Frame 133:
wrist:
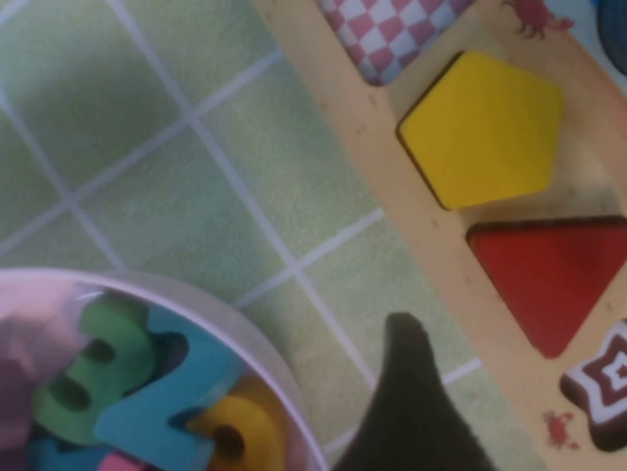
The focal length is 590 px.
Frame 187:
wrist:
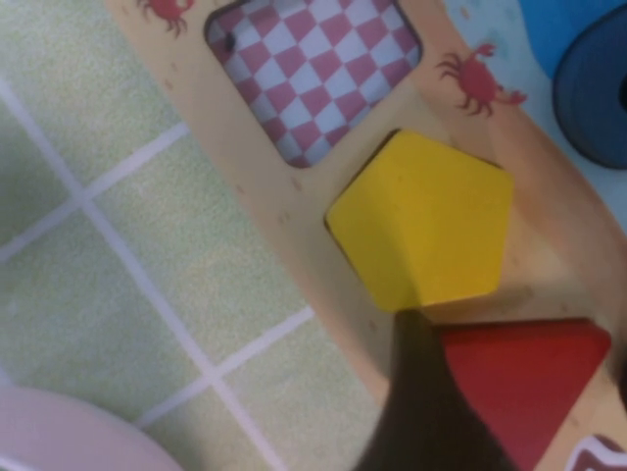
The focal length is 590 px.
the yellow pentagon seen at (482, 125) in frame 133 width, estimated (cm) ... 3.6
